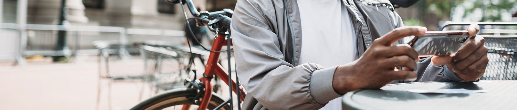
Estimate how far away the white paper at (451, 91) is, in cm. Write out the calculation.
Opposite edges: (406, 91), (486, 91)
Actual size ≈ 21.1 cm
Size in the image = 486 − 406 = 80 px
Focal length ≈ 390 px
Distance from the camera = focal length × actual size / size in the image = 390 × 21.1 / 80 = 102.9 cm
